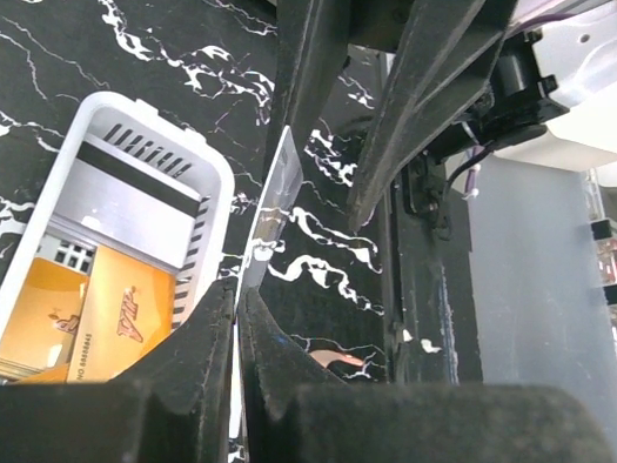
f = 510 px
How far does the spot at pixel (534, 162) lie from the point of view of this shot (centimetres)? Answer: It's about 76.9 centimetres away.
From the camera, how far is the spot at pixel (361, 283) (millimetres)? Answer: Close to 453 millimetres.
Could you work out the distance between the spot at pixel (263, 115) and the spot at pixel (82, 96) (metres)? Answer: approx 0.156 metres
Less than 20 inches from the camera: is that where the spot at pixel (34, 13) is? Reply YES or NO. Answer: YES
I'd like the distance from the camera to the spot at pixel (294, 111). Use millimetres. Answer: Maybe 159 millimetres.
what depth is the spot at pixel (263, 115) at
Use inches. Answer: Estimated at 16.7 inches.
